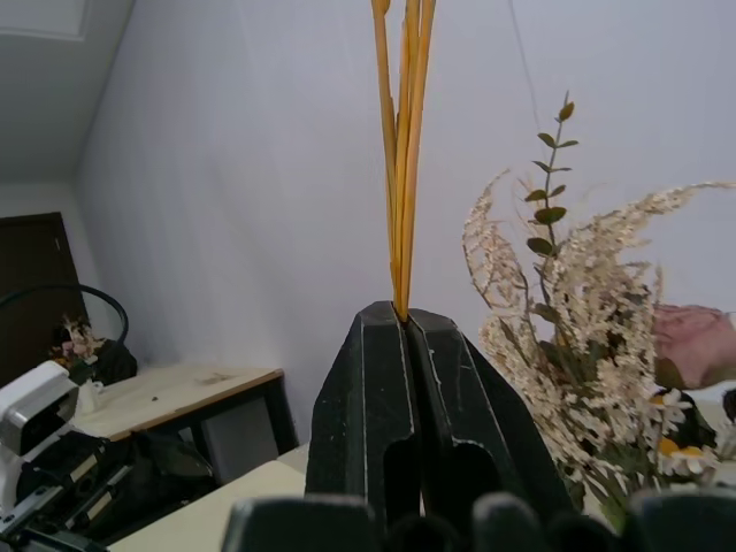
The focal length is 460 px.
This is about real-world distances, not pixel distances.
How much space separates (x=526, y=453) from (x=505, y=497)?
0.40 inches

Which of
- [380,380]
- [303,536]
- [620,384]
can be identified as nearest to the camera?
[303,536]

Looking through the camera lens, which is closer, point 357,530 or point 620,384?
point 357,530

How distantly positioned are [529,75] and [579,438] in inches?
24.13

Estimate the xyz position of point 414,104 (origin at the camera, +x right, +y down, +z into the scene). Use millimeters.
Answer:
(10, -31, 83)

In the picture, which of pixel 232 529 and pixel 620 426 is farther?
pixel 620 426

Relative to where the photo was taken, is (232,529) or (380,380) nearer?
(232,529)

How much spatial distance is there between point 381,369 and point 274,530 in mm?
29

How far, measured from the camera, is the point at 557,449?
22.2 centimetres

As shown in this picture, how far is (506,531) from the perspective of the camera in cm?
5.1

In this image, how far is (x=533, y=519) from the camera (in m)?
0.052

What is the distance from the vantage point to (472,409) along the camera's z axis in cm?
6.4

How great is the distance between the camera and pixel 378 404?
6.3 cm

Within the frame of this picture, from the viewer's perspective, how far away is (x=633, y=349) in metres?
0.211

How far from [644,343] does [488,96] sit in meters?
0.618

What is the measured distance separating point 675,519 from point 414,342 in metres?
0.043

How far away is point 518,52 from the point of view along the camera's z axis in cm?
68.7

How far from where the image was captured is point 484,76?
0.729 m

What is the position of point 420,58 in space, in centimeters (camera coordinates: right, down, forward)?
(1.1, -4.0, 8.3)

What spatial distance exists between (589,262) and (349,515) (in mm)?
205

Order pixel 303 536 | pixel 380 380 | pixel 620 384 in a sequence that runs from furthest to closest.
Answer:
1. pixel 620 384
2. pixel 380 380
3. pixel 303 536

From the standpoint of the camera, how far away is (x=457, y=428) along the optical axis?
62 millimetres

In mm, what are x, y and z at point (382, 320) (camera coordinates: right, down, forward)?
(4, 8, 82)
